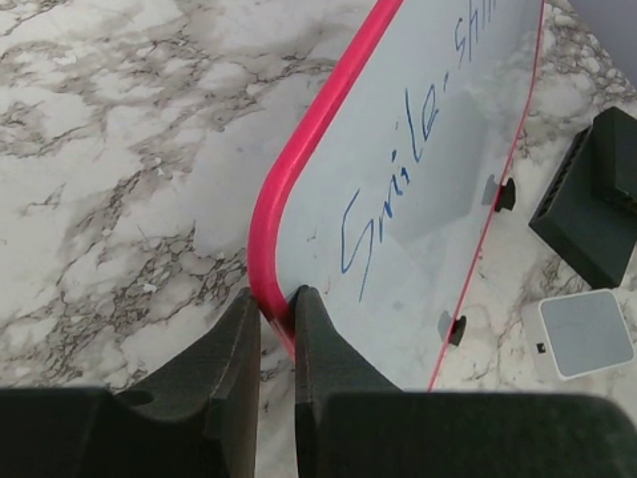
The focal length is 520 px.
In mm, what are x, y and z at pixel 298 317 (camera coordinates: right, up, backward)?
(-4, -17, -116)

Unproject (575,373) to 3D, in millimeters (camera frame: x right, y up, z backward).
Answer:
(218, -114, -447)

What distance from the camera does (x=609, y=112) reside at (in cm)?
55.3

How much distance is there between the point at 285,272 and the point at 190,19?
0.359 metres

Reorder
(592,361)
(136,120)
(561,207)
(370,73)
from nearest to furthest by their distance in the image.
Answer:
(370,73)
(136,120)
(592,361)
(561,207)

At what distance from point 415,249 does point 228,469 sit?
207mm

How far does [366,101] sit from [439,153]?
109mm

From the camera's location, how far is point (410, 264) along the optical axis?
0.261 meters

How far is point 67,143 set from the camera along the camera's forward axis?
13.86 inches

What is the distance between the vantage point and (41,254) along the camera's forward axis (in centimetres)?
32.4

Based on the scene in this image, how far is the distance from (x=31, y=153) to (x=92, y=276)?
9.3cm

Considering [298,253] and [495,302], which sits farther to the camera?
[495,302]

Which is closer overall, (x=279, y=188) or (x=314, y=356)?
(x=314, y=356)

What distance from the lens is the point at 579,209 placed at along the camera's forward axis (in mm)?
512

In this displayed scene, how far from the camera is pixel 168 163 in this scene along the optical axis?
1.239 feet

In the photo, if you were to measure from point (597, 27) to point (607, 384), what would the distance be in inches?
18.62

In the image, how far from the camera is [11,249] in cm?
31.8

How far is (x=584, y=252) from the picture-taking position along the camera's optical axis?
19.58 inches

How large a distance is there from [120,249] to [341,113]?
0.246 meters

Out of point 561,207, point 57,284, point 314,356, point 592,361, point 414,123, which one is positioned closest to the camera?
point 314,356

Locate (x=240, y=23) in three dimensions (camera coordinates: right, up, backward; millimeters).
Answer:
(-68, 186, -445)

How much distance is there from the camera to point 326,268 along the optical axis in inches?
6.34

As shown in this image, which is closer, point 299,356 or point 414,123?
point 299,356
